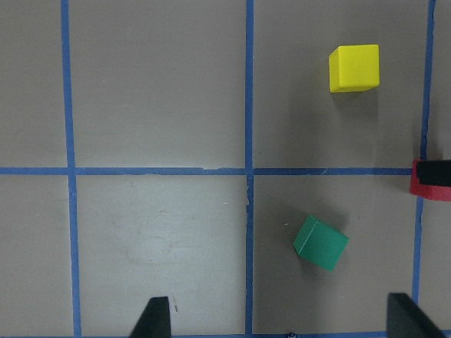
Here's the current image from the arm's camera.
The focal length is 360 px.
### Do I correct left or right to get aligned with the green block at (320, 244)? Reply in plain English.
Going by the photo, right.

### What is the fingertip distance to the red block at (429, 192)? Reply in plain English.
Close to 14.4 inches.

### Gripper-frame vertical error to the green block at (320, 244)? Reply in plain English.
Shift 2.5 inches down.

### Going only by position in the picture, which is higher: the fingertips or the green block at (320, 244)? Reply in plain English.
In the picture, the green block at (320, 244) appears higher than the fingertips.

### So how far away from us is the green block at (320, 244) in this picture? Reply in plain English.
17.7 inches.

